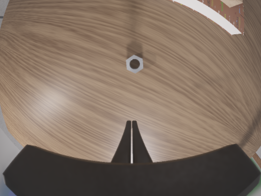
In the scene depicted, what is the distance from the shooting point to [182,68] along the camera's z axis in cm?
12.6

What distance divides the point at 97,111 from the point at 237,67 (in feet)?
0.823

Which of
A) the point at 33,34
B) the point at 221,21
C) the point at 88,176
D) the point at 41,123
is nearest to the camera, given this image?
the point at 88,176

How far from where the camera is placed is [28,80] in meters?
0.146

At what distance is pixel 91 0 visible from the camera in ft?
0.317

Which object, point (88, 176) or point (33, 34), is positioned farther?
point (33, 34)

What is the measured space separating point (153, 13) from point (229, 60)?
139 millimetres

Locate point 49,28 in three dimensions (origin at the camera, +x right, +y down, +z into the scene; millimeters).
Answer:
(-132, -112, 111)

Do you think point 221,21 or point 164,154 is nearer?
point 221,21

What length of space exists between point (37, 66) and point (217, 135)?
38.0 cm

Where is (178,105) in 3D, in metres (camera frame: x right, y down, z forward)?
(0.070, 0.011, 0.146)

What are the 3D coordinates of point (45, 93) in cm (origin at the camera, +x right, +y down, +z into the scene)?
(-15.9, -0.8, 15.3)

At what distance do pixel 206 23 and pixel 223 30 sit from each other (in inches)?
1.36

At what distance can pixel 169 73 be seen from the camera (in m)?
0.130

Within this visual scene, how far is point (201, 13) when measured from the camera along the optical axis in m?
0.091

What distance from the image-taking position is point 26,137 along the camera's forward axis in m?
0.225

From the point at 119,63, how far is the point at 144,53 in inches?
1.36

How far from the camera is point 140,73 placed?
0.133 m

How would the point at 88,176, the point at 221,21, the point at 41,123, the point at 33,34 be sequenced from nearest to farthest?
the point at 88,176 → the point at 221,21 → the point at 33,34 → the point at 41,123

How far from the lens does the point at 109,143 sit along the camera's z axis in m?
0.182

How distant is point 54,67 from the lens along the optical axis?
0.443 ft

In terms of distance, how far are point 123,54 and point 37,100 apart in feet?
0.645

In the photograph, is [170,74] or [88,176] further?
[170,74]
